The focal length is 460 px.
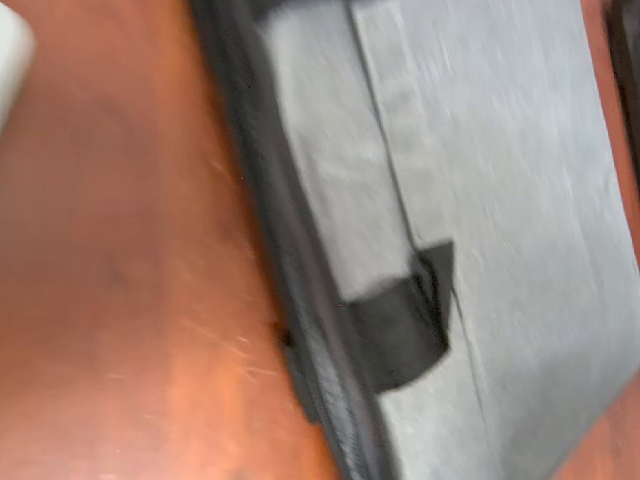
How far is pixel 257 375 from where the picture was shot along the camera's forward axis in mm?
200

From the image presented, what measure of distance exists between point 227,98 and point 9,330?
112mm

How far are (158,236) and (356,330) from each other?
8.6 centimetres

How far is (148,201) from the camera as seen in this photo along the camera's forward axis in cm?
18.2

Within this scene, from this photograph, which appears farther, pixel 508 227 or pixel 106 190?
pixel 508 227

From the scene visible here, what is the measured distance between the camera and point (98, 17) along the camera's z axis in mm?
178

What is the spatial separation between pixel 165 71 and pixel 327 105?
0.07 m

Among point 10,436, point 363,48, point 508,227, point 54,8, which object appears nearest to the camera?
point 10,436

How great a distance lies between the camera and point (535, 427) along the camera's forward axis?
25.1cm

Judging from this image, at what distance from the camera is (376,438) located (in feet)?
0.64

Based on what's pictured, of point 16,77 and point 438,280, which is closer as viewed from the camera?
point 16,77

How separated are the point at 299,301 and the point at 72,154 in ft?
0.33

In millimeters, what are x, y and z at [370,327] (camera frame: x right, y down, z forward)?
(21, 34, 190)

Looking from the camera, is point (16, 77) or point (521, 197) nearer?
point (16, 77)

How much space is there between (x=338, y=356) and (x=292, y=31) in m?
0.12

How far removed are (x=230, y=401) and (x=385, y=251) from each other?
87 mm

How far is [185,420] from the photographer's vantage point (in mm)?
182

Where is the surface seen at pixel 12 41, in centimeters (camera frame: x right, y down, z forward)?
(-10.3, -6.2, 15.8)

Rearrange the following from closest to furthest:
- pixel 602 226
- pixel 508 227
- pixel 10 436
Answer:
pixel 10 436, pixel 508 227, pixel 602 226

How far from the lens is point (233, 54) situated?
0.18 metres

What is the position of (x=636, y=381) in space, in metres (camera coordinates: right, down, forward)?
(0.284, 0.118, 0.410)

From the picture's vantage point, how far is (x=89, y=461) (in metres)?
0.16

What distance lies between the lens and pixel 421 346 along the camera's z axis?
0.655 feet
